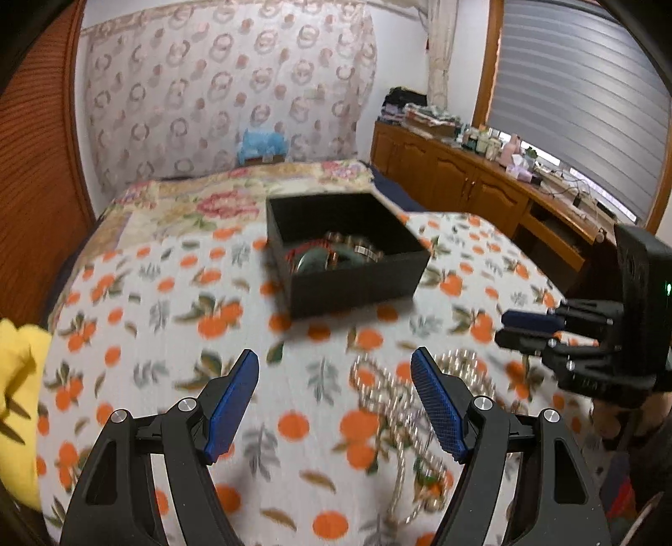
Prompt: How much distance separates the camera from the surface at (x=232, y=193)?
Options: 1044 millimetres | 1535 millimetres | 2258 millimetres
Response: 1044 millimetres

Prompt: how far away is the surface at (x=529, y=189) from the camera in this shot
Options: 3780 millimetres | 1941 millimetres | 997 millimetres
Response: 997 millimetres

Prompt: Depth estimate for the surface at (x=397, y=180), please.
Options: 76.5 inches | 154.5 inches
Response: 76.5 inches

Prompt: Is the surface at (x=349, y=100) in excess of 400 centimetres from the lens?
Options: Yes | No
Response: No

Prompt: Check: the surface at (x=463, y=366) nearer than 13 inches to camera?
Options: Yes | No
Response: Yes

